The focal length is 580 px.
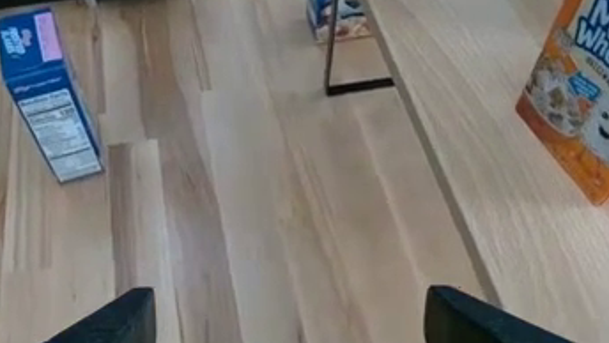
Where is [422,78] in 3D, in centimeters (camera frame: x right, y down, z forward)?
(6.7, -5.4, 34.8)

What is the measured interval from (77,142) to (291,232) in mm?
184

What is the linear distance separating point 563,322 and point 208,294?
0.244m

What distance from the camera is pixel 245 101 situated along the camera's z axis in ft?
1.755

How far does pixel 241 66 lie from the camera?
0.563 m

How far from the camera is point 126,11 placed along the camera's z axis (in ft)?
1.994

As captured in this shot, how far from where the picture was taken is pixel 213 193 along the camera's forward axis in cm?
47.1

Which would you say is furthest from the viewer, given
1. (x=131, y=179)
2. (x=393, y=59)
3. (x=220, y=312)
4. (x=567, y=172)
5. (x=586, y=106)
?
(x=131, y=179)

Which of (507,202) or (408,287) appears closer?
(507,202)

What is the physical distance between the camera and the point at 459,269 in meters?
0.440

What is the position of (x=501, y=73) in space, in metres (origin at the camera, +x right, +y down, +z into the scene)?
(0.114, -0.057, 0.353)

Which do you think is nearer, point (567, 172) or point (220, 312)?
point (567, 172)

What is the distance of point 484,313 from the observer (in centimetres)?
9.3

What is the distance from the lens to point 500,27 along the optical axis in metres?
0.377

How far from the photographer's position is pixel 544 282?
27.1 centimetres

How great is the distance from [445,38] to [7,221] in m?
0.359

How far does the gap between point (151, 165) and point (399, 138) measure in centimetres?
21.7

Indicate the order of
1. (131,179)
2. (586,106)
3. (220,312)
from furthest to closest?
(131,179) → (220,312) → (586,106)

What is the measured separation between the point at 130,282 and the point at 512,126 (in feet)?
0.925

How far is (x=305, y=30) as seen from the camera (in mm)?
597

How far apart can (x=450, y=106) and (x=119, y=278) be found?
0.264 m

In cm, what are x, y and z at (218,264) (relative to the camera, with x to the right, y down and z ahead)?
(-6.6, 7.1, 43.1)
